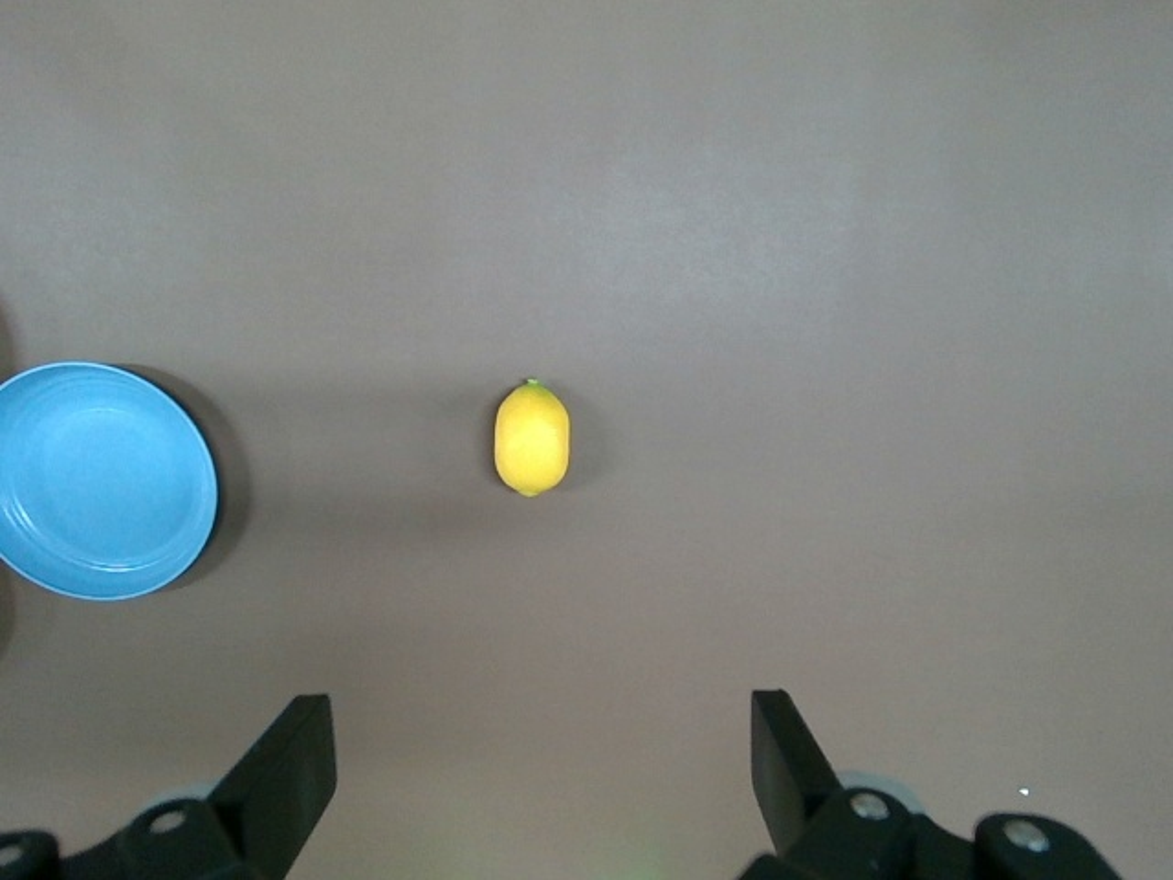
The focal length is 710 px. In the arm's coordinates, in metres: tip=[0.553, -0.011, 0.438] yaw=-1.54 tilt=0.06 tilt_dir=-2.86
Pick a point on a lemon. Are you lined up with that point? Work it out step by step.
Lemon: pixel (532, 439)
Going straight down, the gripper lands at: (563, 431)
Offset right in the picture: about -0.023 m
Offset up in the picture: about -0.004 m
Picture right, in the arm's axes = (cos(yaw), sin(yaw)) = (cos(-1.54), sin(-1.54)) = (0.031, -1.000)
Picture up, in the arm's axes = (-sin(yaw), cos(yaw)) = (1.000, 0.031)
Move = offset right * picture right + offset up * picture up = -0.023 * (0.031, -1.000) + (-0.004) * (1.000, 0.031) = (-0.005, 0.023) m
Goal = tip + move = (0.553, -0.011) + (-0.005, 0.023) = (0.548, 0.012) m
Length of the move = sqrt((-0.005)^2 + 0.023^2) = 0.024 m
Lined up (within 0.02 m)? 0.024 >= 0.02, so no
